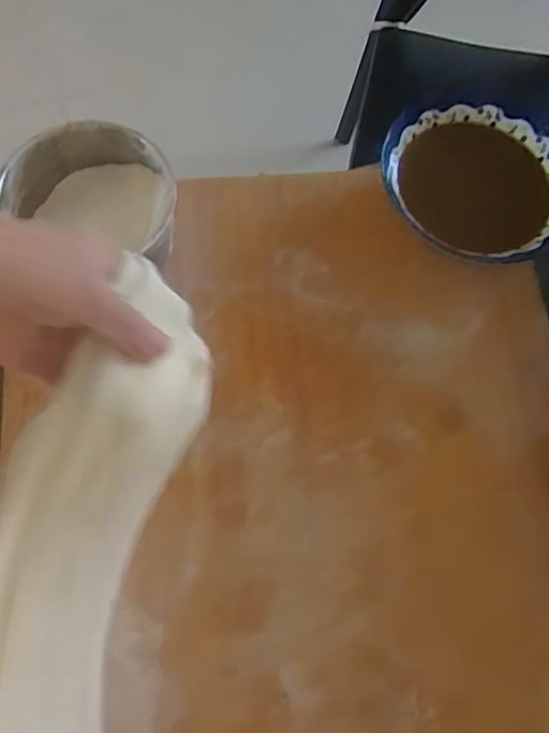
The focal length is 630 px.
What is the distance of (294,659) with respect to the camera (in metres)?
0.528

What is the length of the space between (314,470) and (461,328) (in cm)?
20.8

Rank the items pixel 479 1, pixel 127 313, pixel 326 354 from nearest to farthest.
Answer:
pixel 127 313, pixel 326 354, pixel 479 1

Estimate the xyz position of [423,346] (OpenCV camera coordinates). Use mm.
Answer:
(145, -20, 628)

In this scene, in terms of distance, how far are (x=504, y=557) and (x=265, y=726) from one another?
0.249 m

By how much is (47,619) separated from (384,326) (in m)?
0.414

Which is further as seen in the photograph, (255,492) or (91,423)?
(255,492)

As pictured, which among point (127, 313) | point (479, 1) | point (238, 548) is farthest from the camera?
point (479, 1)

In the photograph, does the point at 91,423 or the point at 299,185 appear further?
the point at 299,185

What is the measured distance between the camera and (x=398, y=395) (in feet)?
1.989

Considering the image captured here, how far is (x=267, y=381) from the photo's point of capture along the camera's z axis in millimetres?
598

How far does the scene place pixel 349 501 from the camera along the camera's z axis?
1.869 ft

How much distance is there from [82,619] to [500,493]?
0.391m

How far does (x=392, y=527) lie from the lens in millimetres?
570

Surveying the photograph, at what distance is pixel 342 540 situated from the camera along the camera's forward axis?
22.07 inches

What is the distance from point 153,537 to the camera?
545 millimetres

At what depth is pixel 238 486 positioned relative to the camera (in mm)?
561

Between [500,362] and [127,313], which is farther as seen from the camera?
[500,362]

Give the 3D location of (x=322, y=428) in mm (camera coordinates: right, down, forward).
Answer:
(43, 57, 584)

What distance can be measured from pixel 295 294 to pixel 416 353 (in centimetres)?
13.2

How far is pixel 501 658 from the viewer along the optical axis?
1.785ft

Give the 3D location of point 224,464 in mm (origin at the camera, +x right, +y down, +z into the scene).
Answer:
(-45, 87, 565)

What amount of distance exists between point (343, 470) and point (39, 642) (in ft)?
1.016
